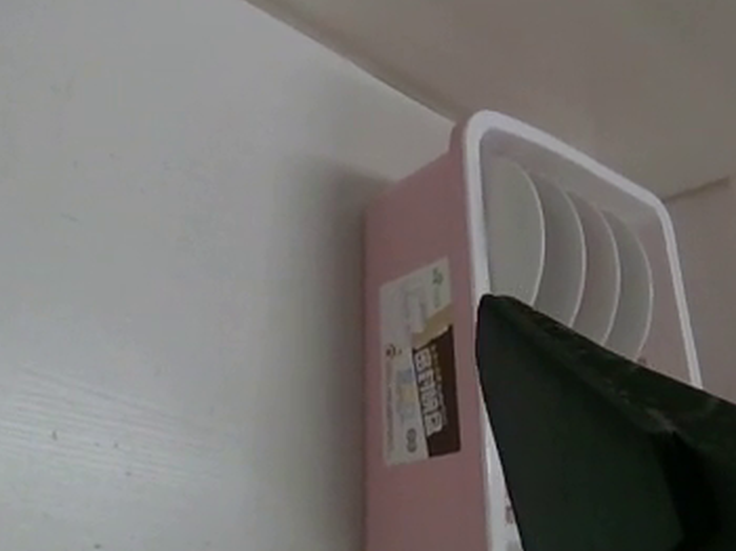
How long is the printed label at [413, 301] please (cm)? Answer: ~14.6 cm
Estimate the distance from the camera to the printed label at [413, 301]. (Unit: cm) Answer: ~65.2 cm
